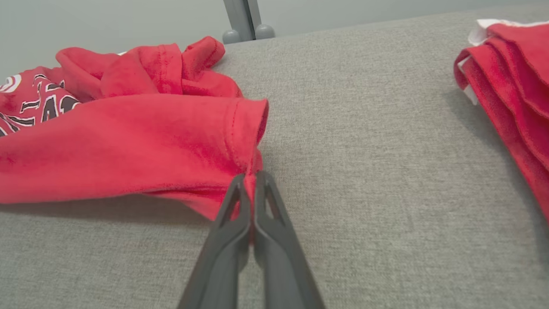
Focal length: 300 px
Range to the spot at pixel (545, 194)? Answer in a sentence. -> The spot at pixel (545, 194) sits 12.4 centimeters from the camera.
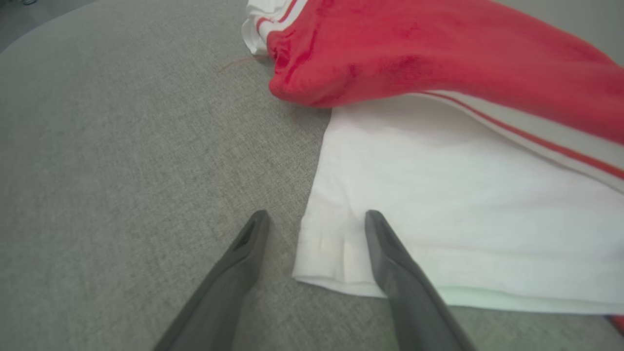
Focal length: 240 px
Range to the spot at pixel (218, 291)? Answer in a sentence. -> The spot at pixel (218, 291) sits 6.8 centimeters from the camera.
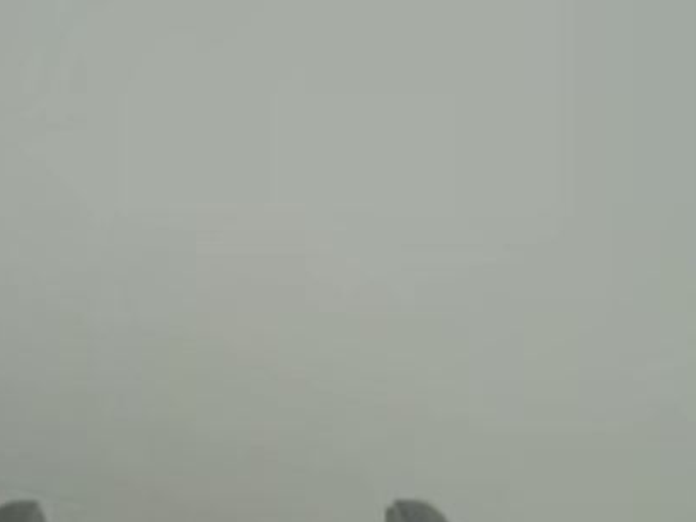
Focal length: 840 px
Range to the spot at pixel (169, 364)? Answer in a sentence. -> The spot at pixel (169, 364) sits 59.0 centimeters from the camera.
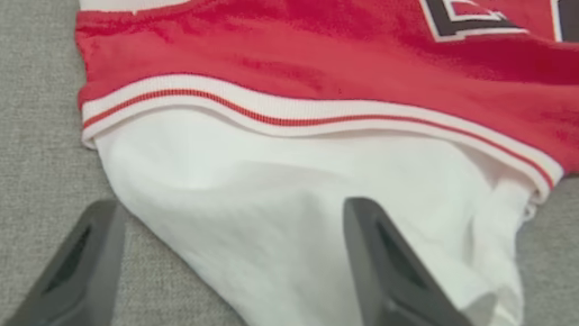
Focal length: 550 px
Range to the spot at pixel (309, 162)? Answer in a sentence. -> The spot at pixel (309, 162) sits 17.1 centimeters from the camera.
